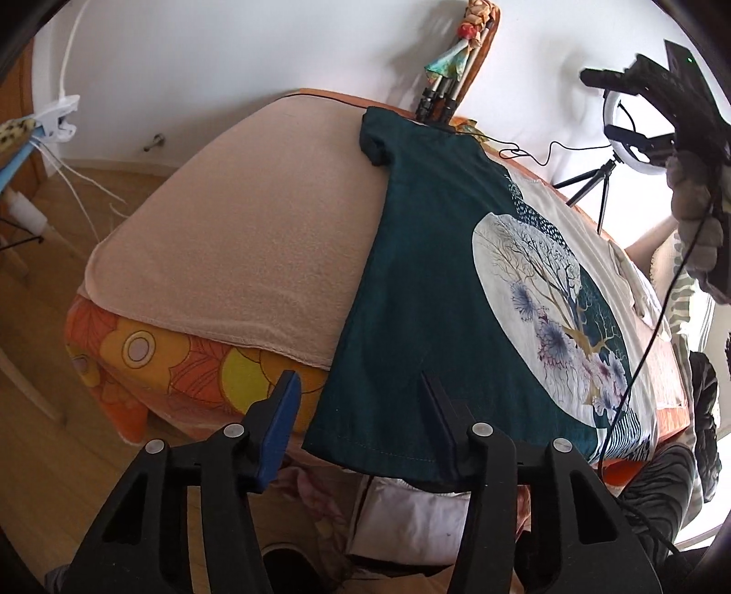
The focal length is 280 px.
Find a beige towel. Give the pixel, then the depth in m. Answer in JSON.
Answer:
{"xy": [238, 247], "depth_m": 0.179}

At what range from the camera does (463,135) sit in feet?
1.42

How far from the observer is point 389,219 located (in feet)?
0.73

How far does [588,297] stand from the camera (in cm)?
27.4

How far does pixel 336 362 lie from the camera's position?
5.74 inches

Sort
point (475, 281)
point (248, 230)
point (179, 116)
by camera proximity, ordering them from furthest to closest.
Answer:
point (179, 116)
point (475, 281)
point (248, 230)

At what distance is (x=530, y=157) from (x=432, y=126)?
295mm

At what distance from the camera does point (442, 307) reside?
189 millimetres

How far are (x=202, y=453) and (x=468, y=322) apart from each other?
176 millimetres

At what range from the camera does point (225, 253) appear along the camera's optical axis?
0.17 metres

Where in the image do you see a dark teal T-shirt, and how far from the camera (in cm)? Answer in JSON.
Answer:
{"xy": [411, 283], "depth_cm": 19.2}

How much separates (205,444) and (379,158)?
0.30 meters

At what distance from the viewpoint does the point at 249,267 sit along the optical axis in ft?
0.56

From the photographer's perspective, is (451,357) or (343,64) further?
(343,64)

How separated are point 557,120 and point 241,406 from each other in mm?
785

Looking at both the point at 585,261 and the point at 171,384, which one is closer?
the point at 171,384

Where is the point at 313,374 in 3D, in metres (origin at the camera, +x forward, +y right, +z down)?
(0.144, -0.024, 0.038)

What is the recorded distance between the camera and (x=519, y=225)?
30.2cm

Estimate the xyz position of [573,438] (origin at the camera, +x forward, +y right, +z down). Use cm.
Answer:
(15.3, 16.7, 10.6)
